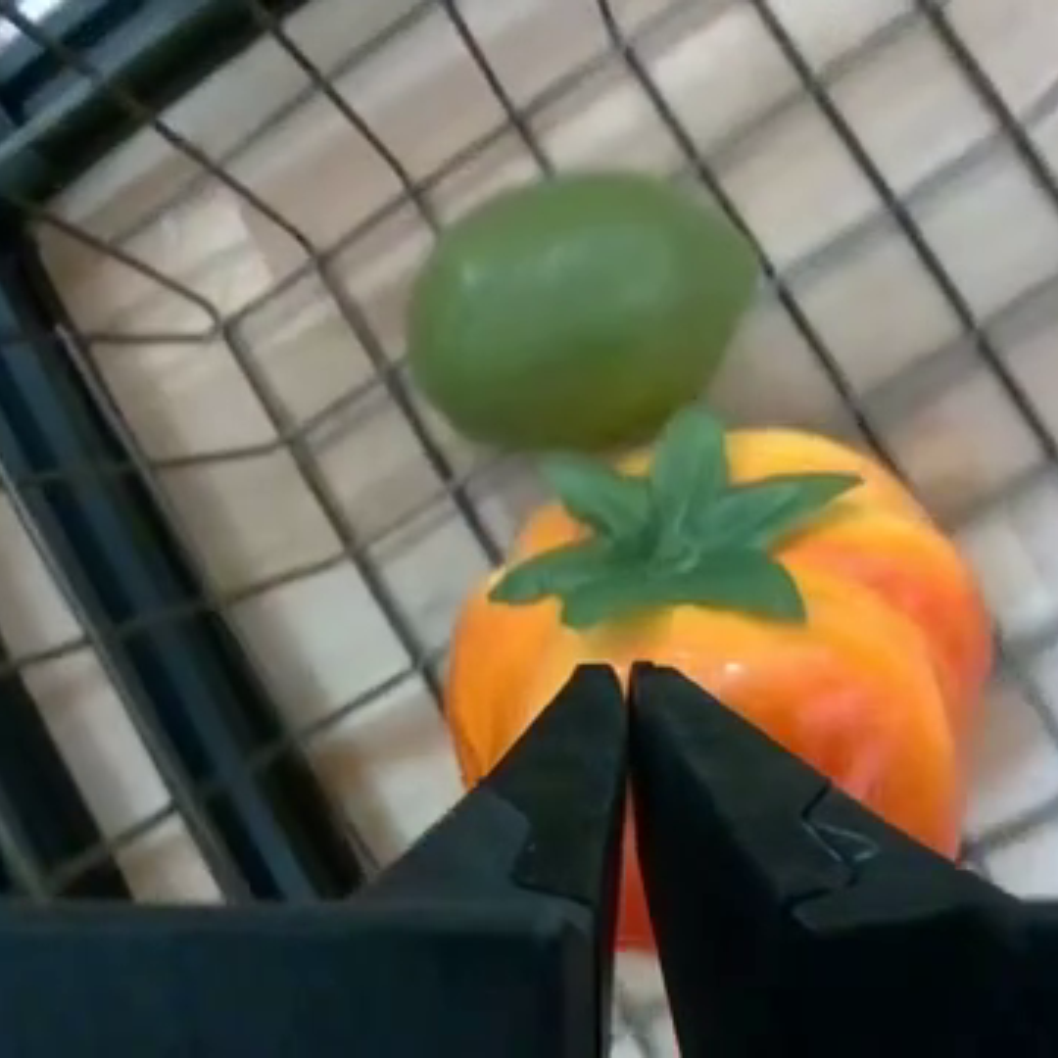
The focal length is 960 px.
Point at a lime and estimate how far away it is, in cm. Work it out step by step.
Position in the image: (580, 304)
Endpoints: (435, 242), (708, 379)
Apparent span = √((708 − 435)² + (379 − 242)²) = 305 px
True span ≈ 5.1 cm
Depth = focal length × true span ÷ apparent span = 960 × 5.1 ÷ 305 = 16.1 cm
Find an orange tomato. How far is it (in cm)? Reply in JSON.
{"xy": [750, 636], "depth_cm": 11.6}
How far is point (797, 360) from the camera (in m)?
0.183
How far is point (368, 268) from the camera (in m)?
0.200
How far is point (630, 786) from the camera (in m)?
0.093
